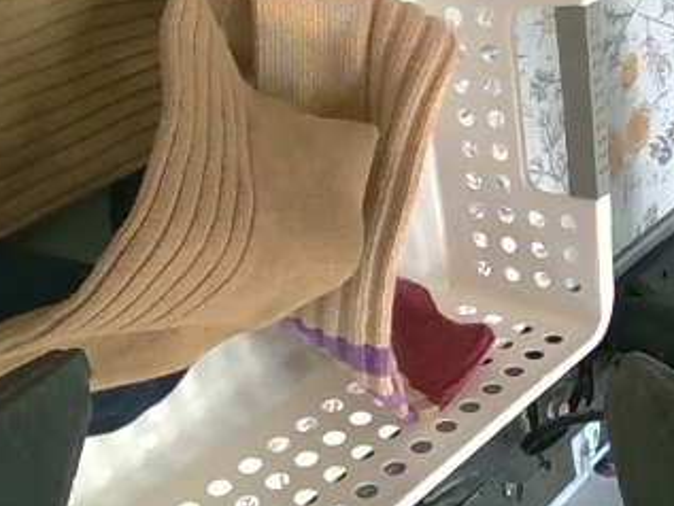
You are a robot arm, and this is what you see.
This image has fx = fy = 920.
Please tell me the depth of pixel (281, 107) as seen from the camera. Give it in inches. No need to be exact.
About 11 in.
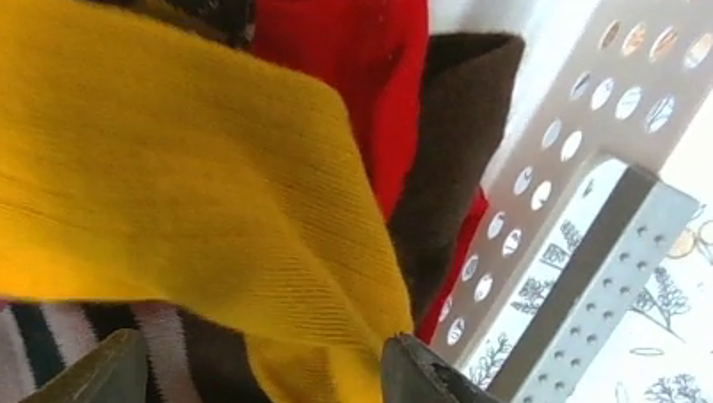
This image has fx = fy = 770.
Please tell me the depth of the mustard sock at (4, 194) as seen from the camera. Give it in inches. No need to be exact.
About 5 in.
